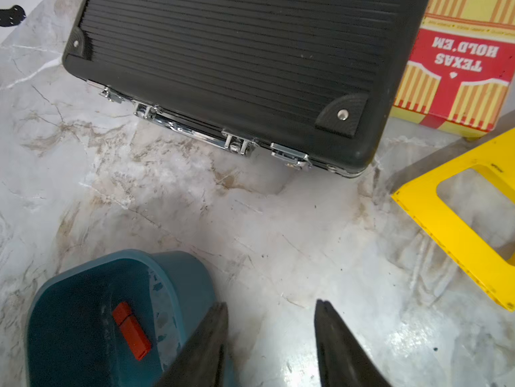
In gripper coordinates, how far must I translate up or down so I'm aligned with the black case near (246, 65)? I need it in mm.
Up: 87 mm
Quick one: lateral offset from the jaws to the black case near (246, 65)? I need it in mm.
Left: 19 mm
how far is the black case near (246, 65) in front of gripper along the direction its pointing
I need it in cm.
Approx. 11 cm
